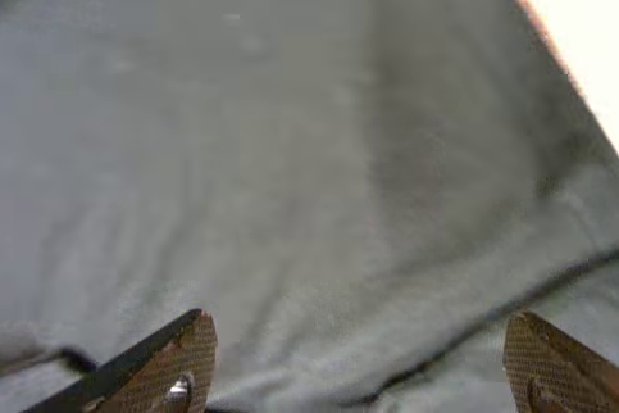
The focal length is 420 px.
the black fabric at pixel (278, 139) offset from gripper (L/R): 3.7cm to the left.
the black fabric at pixel (278, 139) depth along approach from fingertips: 10.7cm.
